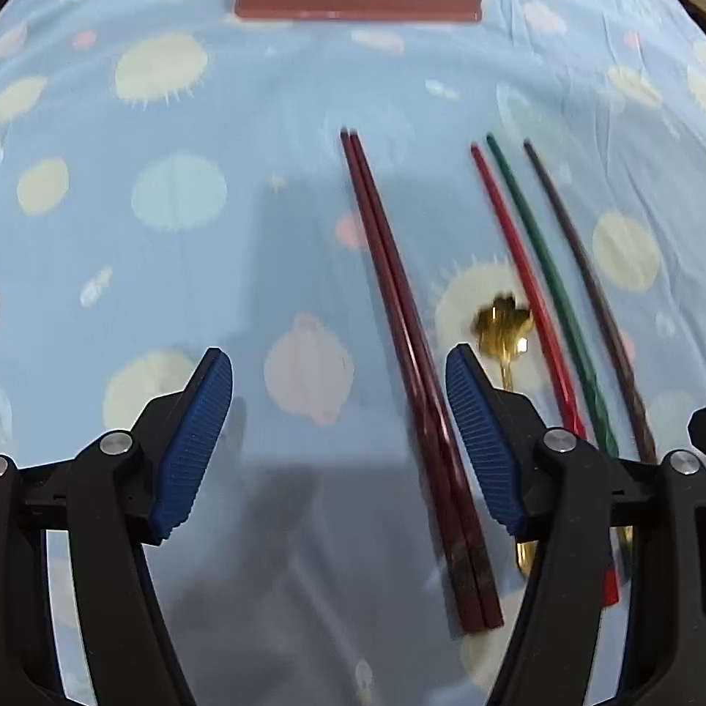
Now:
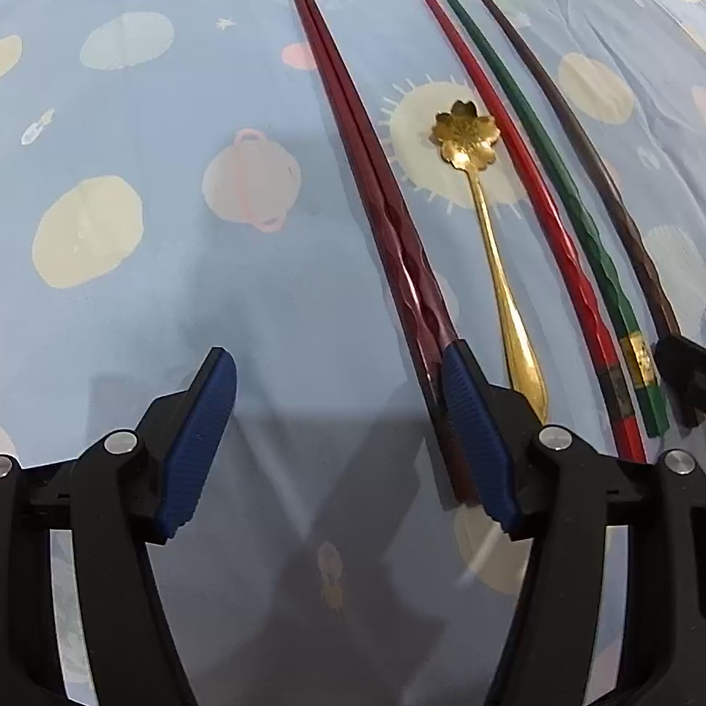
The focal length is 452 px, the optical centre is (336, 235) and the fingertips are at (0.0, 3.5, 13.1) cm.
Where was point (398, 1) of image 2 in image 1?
[446, 160]
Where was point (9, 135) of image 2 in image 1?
[64, 287]
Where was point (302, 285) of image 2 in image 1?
[351, 470]
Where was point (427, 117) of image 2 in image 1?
[469, 307]
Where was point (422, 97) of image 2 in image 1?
[466, 285]
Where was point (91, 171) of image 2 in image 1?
[155, 343]
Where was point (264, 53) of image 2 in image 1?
[316, 225]
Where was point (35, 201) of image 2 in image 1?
[99, 366]
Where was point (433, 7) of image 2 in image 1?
[480, 166]
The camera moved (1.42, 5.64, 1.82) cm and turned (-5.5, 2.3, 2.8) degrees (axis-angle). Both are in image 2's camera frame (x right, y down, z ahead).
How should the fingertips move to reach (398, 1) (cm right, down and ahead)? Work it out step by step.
Same point in image 1: (446, 160)
Lens distortion: too large to triangulate
Depth ≈ 21.0 cm
Right of the camera ≈ 3.2 cm
Down from the camera ≈ -12.1 cm
From the fingertips = (right, down, depth) − fingertips = (3.2, -12.1, 21.0) − (0.0, 3.5, 13.1) = (3.2, -15.6, 7.9) cm
Would closing now pinch that exact spot? no
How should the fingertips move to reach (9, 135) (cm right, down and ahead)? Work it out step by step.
Same point in image 1: (64, 287)
Lens distortion: too large to triangulate
Depth ≈ 15.8 cm
Right of the camera ≈ -14.5 cm
Down from the camera ≈ -4.4 cm
From the fingertips = (right, down, depth) − fingertips = (-14.5, -4.4, 15.8) − (0.0, 3.5, 13.1) = (-14.5, -7.9, 2.7) cm
Would closing now pinch that exact spot? no
